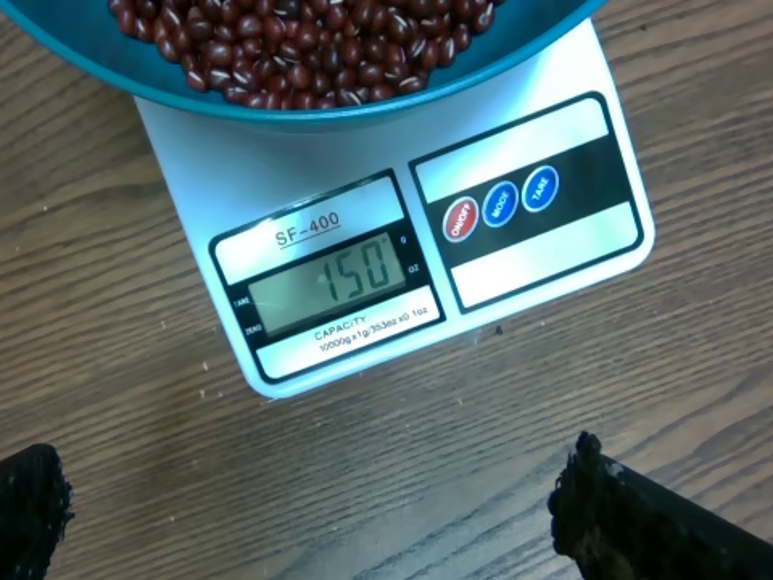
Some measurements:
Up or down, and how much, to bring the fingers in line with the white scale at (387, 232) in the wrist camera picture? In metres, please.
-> up: 0.011 meters
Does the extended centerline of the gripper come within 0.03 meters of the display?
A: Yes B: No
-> A
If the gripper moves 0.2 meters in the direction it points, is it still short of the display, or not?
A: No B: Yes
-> A
